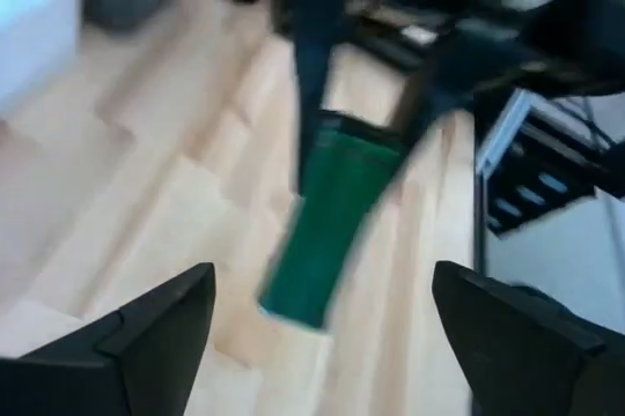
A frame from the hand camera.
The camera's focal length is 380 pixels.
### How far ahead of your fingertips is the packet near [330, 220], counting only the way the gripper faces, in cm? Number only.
3.6

